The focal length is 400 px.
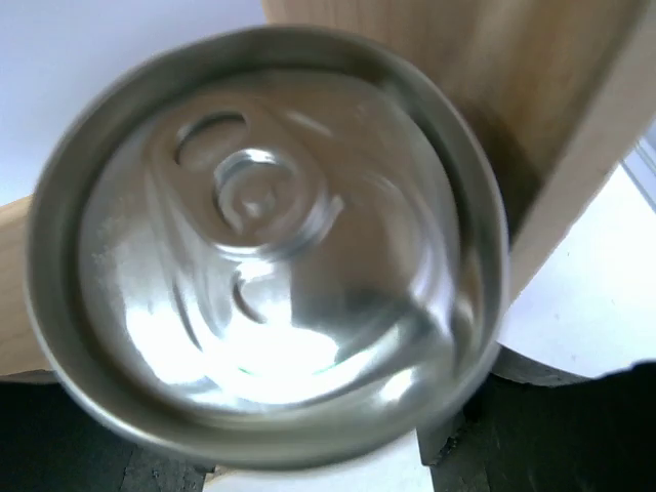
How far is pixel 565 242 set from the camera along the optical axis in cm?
41.1

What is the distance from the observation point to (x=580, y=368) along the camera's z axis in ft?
1.169

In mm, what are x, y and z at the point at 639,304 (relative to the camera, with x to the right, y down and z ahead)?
(285, 57, 374)

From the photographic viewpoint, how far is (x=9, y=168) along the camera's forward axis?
1.550 feet

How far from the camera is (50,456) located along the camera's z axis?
0.029m

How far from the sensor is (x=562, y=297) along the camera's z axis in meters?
0.386

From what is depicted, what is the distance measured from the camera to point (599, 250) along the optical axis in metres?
0.402

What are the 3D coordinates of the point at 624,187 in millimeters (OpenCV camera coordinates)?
(311, -62, 430)

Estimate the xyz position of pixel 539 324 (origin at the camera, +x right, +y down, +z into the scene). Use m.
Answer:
(0.192, 0.076, 0.377)

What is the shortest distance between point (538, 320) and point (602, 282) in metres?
0.076

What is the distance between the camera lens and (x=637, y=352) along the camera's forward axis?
1.170ft

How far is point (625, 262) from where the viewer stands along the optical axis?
15.48 inches

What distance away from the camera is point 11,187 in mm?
495
